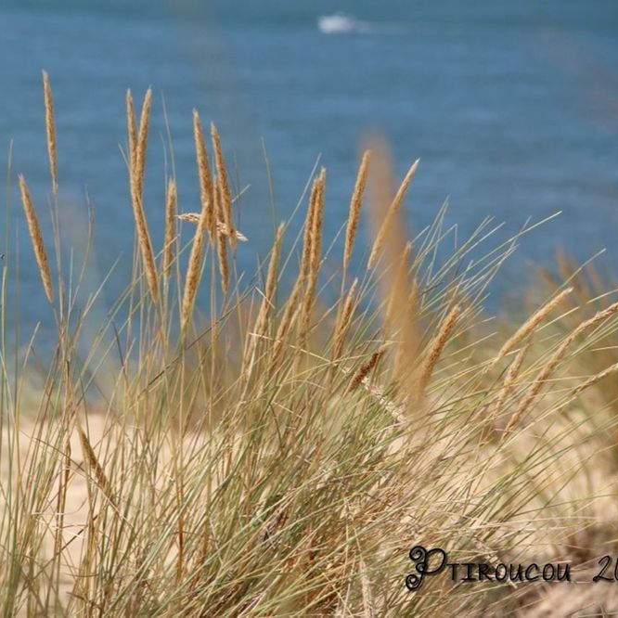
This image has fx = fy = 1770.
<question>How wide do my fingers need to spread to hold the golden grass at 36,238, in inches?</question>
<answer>Maybe 0.6 in.</answer>
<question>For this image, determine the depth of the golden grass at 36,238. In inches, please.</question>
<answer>Close to 87.6 in.</answer>
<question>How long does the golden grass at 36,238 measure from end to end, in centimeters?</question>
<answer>About 16.5 cm, I think.</answer>
